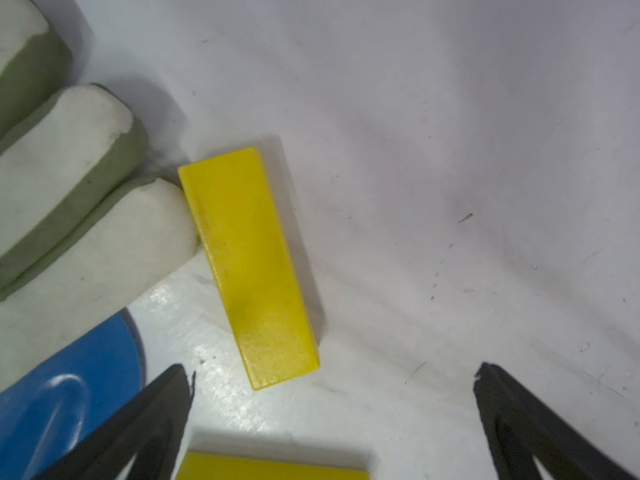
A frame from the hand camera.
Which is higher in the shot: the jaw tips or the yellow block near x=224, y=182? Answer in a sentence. The yellow block near x=224, y=182 is higher in the shot.
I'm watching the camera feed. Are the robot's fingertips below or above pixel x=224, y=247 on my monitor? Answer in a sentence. The robot's fingertips appear below pixel x=224, y=247 in the photo.
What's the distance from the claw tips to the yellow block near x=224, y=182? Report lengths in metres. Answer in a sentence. The gap between the jaw tips and the yellow block near x=224, y=182 is about 0.078m.
